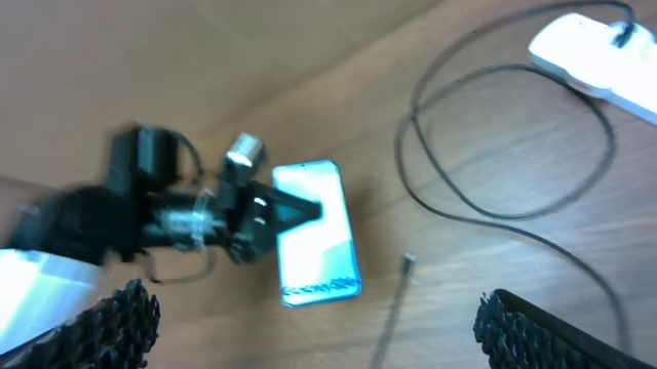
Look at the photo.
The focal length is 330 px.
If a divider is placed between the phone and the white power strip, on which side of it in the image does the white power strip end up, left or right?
Right.
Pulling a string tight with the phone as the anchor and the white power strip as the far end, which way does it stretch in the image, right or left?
Right.
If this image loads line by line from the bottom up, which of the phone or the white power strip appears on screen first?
The phone.
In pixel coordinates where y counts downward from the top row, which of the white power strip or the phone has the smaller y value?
The white power strip.
